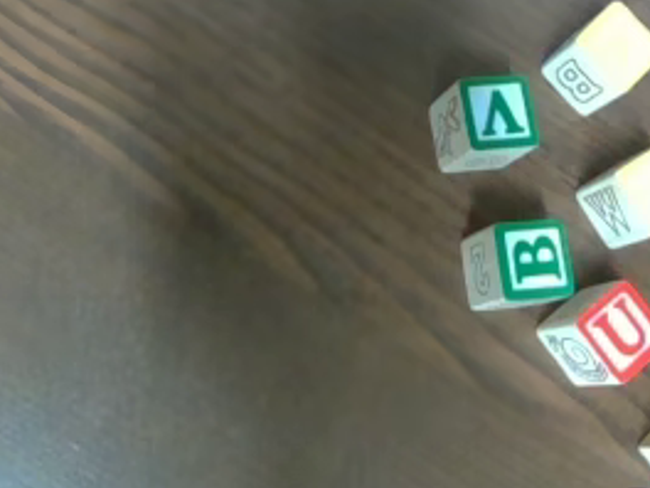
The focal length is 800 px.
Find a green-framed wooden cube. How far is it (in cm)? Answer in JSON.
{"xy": [515, 252], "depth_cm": 30.5}
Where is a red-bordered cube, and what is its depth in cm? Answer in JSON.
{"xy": [604, 336], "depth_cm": 30.5}
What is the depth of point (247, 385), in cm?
31.0
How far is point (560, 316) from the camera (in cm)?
32.4
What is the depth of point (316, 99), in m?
0.337
